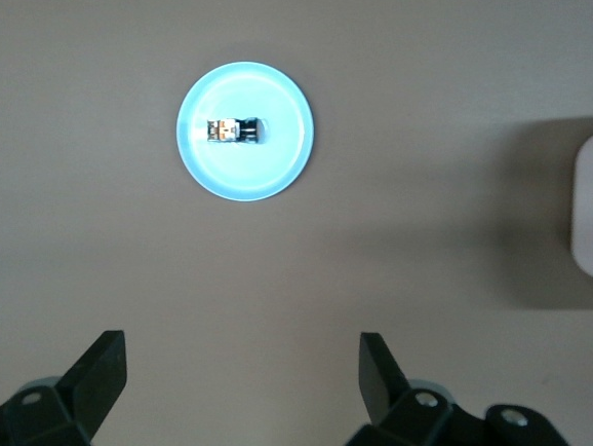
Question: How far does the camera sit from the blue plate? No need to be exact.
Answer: Depth: 54 cm.

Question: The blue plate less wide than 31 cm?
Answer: Yes

